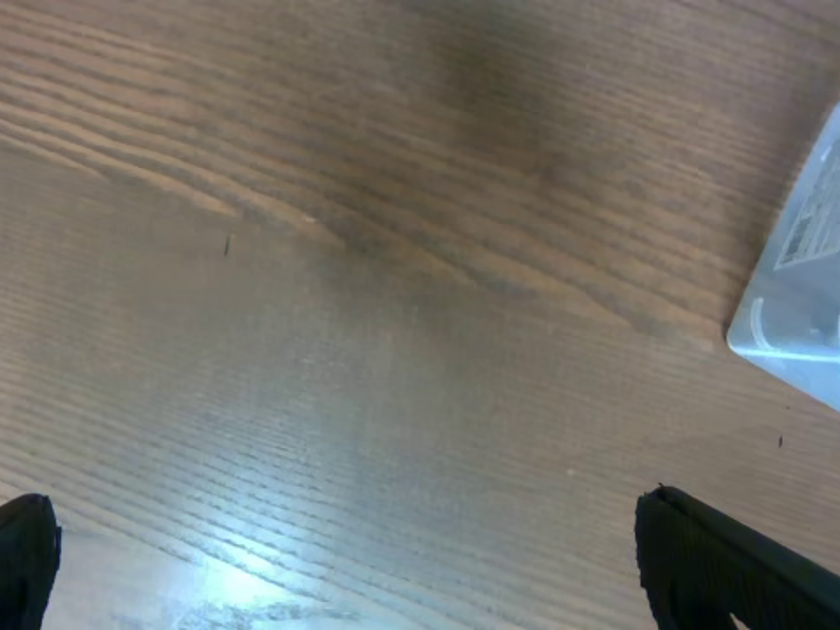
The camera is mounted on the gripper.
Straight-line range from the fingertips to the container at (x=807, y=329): 0.247 m.
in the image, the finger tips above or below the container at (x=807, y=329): Below.
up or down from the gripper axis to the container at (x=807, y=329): Down.
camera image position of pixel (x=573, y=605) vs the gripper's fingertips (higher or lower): Lower.
